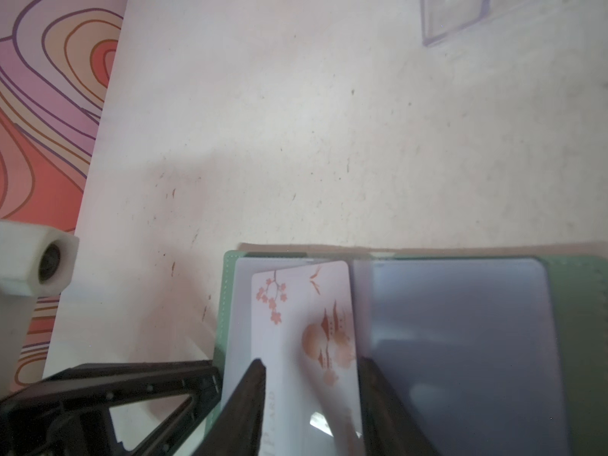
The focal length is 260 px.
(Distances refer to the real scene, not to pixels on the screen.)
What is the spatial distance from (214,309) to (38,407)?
0.081 metres

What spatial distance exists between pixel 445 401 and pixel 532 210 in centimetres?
6.4

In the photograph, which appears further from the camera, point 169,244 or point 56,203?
point 56,203

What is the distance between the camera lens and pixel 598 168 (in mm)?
72

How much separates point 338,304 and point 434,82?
0.095 meters

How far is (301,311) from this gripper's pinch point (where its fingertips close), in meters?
0.024

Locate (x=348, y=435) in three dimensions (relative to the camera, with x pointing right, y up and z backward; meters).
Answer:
(0.017, -0.072, -0.094)

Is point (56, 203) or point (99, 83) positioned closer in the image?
point (56, 203)

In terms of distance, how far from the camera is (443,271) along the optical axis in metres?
0.088

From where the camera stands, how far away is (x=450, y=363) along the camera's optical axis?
0.083 metres

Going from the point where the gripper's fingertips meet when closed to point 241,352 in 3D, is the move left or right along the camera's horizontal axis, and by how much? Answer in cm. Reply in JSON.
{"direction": "left", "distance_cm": 3.3}

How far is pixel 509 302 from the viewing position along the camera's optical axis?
0.076 metres

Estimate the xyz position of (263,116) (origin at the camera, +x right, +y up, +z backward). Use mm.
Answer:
(-27, 69, -169)

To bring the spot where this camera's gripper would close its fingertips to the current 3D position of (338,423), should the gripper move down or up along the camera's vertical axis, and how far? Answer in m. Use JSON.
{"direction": "down", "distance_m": 0.019}

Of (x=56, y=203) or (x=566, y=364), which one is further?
(x=56, y=203)

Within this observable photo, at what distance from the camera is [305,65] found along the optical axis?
6.03 inches

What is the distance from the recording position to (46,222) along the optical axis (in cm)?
41.9

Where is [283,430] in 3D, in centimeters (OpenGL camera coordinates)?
(-0.9, -7.9, -10.7)

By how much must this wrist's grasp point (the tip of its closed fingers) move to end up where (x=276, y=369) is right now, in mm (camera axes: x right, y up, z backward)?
(-13, -9, -20)

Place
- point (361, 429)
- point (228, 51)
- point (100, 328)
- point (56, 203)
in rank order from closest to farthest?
point (361, 429) < point (228, 51) < point (100, 328) < point (56, 203)

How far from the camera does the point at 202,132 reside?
0.216 metres

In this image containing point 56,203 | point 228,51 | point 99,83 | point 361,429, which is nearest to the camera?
point 361,429

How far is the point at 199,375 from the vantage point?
0.423 feet

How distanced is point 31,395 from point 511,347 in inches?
6.77

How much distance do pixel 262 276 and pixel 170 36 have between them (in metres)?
0.317

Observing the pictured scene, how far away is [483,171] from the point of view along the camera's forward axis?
0.089 meters

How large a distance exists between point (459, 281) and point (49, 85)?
1.998ft
